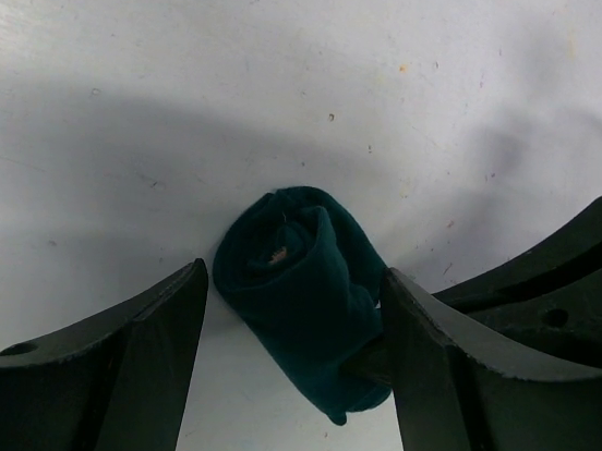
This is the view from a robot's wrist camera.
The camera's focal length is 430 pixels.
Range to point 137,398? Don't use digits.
nine centimetres
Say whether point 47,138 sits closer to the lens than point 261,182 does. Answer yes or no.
yes
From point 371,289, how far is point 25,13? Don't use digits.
sixteen centimetres
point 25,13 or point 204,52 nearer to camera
point 25,13
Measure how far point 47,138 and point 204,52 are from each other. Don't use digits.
six centimetres
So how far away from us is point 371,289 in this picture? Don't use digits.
nineteen centimetres
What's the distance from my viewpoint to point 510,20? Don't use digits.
twenty-two centimetres
